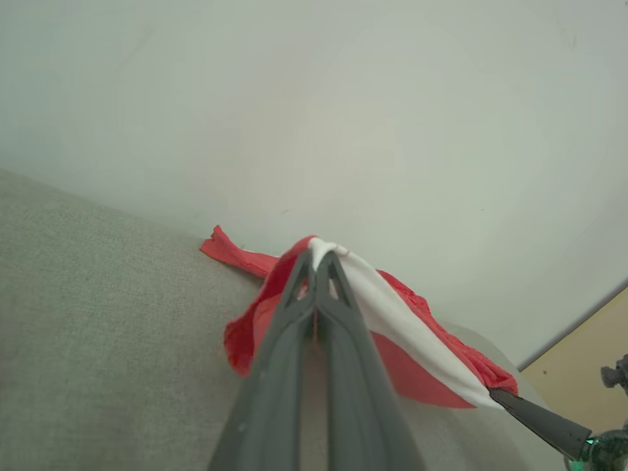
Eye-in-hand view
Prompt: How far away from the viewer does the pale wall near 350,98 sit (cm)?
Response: 44.1 cm

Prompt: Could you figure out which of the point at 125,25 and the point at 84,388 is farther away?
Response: the point at 125,25

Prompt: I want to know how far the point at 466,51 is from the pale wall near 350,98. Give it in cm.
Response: 18.8 cm

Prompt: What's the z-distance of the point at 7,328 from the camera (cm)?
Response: 15.5 cm

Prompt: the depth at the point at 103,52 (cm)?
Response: 32.6 cm

